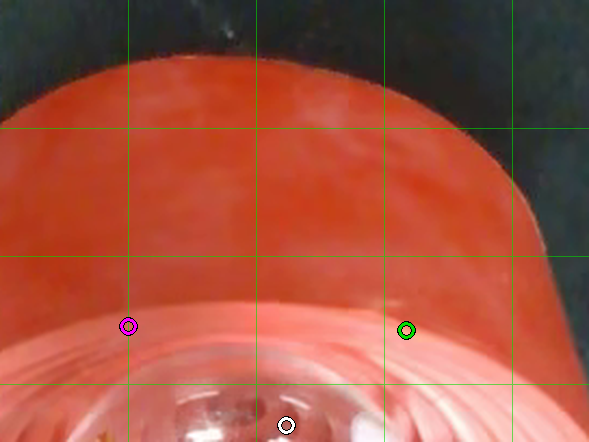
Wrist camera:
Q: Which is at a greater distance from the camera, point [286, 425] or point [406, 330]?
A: Point [286, 425].
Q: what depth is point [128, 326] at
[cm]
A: 13.0 centimetres.
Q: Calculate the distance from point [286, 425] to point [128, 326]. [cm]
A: 3.0 centimetres.
